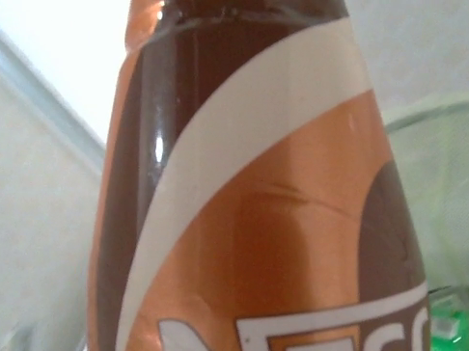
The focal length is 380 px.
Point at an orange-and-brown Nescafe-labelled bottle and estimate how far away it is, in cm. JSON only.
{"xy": [260, 311], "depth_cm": 5.6}
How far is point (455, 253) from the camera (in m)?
0.43
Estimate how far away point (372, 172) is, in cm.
6.5
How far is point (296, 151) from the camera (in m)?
0.06
